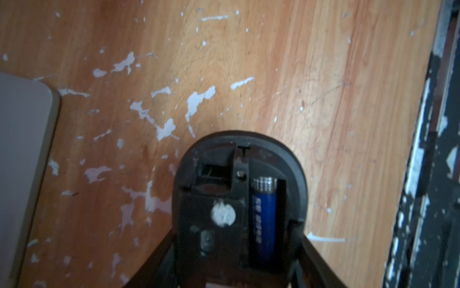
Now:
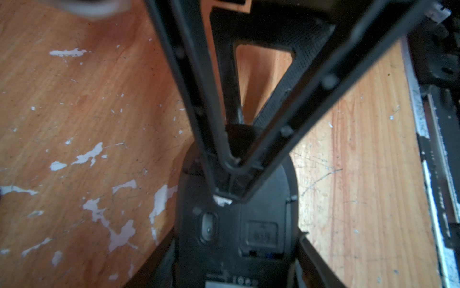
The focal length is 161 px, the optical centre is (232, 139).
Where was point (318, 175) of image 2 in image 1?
[328, 88]
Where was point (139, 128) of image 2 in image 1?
[164, 38]
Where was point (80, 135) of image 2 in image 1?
[111, 43]
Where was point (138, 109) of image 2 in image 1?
[160, 17]
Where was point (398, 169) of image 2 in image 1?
[401, 84]
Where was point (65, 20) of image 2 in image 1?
out of view
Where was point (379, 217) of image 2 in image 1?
[372, 124]
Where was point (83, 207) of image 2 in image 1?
[130, 107]
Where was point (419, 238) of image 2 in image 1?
[400, 140]
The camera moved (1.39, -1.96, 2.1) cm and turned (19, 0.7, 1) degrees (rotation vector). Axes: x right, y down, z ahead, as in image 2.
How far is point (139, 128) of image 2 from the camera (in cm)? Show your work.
In image 1: (164, 38)
Lens distortion: small, but non-square pixels can throw off triangulation
Estimated depth ≈ 11.7 cm
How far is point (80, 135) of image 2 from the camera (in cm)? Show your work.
In image 1: (111, 43)
Lens distortion: small, but non-square pixels can throw off triangulation
Estimated depth ≈ 11.2 cm
